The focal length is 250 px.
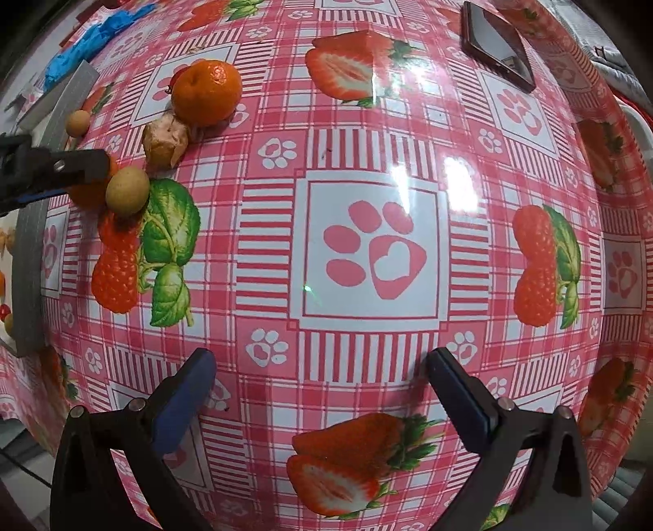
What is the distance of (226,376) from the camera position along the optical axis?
11.2 cm

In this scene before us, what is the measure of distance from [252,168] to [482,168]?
129 millimetres

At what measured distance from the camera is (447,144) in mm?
114

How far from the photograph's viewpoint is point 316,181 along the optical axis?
0.371 feet

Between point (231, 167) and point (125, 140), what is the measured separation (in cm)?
9.9

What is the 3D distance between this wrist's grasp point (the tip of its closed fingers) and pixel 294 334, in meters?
0.02

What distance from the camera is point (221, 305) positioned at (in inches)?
4.44

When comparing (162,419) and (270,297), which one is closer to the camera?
(162,419)

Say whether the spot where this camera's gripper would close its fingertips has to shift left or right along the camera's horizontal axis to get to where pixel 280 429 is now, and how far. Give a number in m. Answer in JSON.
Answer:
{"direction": "left", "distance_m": 0.021}

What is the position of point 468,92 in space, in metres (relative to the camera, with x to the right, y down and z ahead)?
(0.102, -0.130, 0.115)

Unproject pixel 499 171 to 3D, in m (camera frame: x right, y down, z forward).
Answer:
(0.109, -0.065, 0.114)

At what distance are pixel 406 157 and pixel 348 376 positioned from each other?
112mm

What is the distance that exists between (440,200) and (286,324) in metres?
0.10

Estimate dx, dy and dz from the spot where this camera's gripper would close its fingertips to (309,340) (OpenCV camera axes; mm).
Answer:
(-6, -9, -17)

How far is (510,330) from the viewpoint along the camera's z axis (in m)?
0.11

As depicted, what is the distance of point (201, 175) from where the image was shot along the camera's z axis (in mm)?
114

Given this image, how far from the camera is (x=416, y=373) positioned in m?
0.11

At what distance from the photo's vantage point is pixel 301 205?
11.3 cm

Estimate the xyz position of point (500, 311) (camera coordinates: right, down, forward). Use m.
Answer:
(0.099, 0.018, 0.112)

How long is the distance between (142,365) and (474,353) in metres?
0.18

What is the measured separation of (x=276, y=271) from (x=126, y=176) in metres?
0.10

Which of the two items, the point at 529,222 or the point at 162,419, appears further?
the point at 529,222

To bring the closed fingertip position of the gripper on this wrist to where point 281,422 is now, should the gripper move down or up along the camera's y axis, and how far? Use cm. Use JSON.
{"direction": "down", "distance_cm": 3.6}

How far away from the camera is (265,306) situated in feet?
0.37
